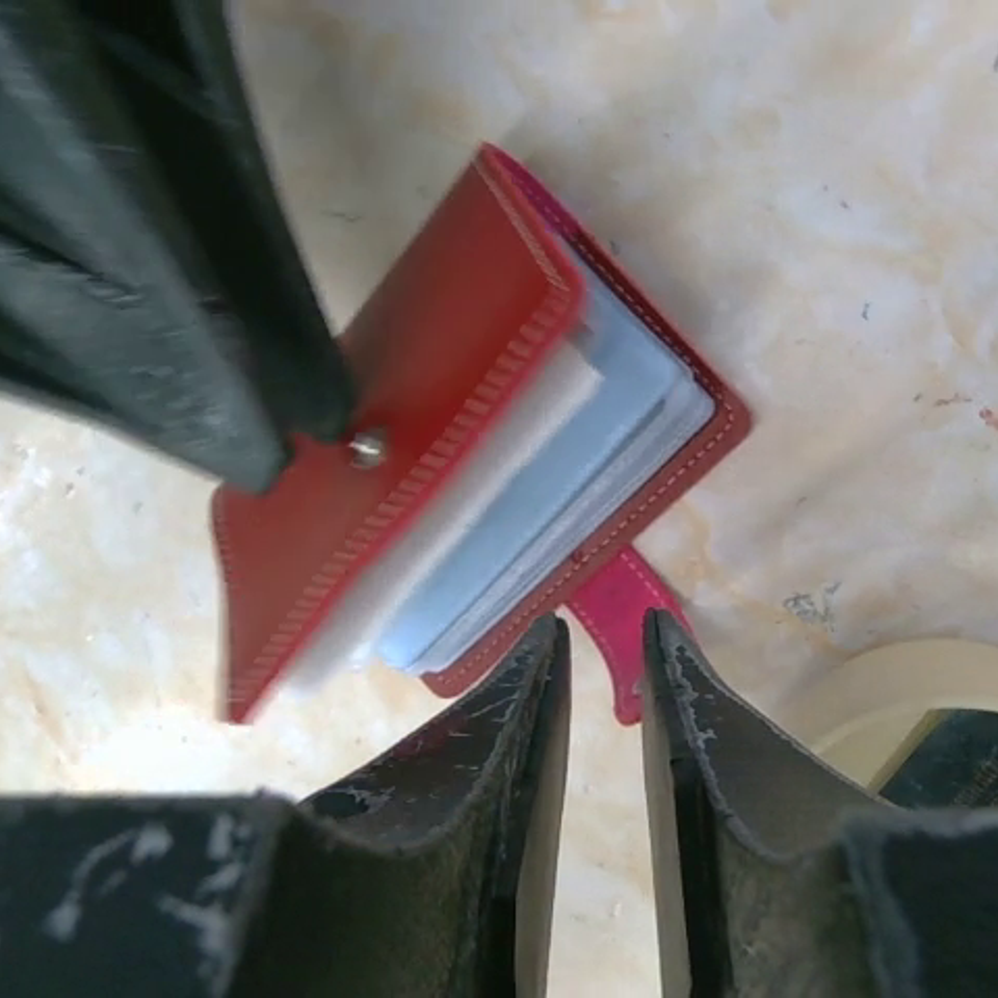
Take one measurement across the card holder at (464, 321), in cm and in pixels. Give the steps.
True size ≈ 11.0 cm
Edges: (228, 651), (628, 279)
Size in the image = √((628 - 228)² + (651 - 279)²) = 546 px
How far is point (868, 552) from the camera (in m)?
0.196
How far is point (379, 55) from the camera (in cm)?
20.1
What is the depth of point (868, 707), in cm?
19.2
